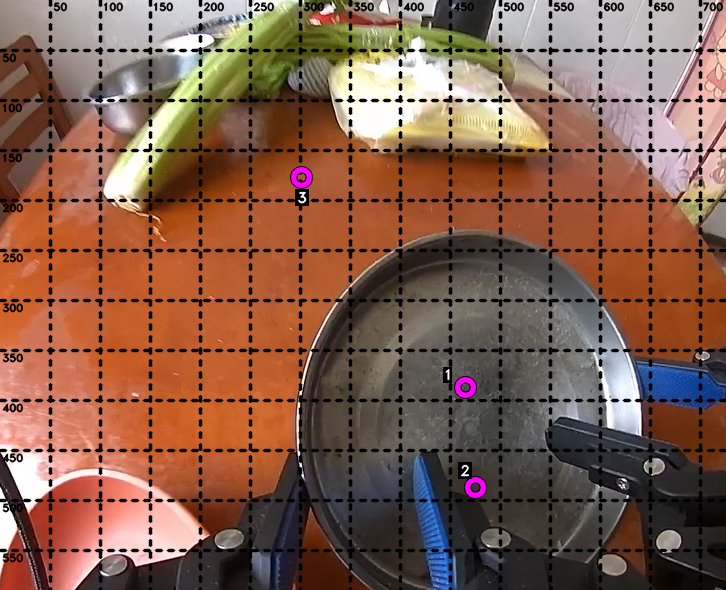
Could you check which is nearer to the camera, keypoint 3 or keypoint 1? keypoint 1
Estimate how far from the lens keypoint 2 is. roughly 126 mm
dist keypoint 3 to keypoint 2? roughly 272 mm
